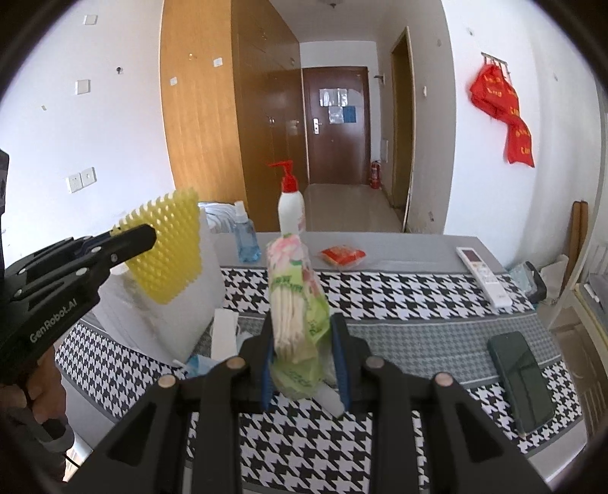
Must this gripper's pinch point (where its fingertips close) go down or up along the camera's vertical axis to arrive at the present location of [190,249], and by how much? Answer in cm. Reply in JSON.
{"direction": "up", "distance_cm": 4.4}

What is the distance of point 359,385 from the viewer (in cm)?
7.1

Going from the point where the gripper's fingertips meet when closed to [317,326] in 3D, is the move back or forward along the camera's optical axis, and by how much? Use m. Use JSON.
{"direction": "back", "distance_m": 0.026}

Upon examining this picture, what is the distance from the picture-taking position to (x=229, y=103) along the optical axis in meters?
1.139

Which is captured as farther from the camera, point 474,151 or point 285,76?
point 285,76

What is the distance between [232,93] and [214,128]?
0.255 metres

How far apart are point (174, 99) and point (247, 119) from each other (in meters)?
0.569

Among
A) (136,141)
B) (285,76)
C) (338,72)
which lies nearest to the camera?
(136,141)

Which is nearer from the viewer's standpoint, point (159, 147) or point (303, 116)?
point (159, 147)

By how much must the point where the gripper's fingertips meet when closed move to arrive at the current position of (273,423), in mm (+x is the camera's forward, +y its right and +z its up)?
(73, -34, -140)

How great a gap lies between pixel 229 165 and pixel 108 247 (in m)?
1.449

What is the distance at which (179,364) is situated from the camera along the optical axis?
256 mm

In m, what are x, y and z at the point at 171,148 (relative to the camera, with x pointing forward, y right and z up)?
(1.333, -0.953, 0.786)

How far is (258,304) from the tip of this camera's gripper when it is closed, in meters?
0.254

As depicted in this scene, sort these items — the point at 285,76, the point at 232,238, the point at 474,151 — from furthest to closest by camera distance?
the point at 285,76 > the point at 474,151 > the point at 232,238

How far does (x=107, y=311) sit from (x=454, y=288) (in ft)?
1.813

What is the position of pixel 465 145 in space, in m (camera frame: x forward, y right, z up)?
(0.949, 0.895, 0.627)

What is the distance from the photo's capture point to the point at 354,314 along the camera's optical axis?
1.100ft

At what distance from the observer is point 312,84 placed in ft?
9.598

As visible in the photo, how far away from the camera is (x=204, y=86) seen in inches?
42.38

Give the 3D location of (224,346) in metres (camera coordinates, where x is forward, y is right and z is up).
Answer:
(0.252, -0.096, -0.105)

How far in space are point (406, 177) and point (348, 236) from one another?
2412 mm

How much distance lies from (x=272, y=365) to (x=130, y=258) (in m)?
0.113

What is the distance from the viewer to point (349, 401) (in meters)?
0.065

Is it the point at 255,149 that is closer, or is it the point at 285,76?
the point at 255,149

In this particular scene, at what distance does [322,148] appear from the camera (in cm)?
349.4

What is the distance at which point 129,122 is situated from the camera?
923mm
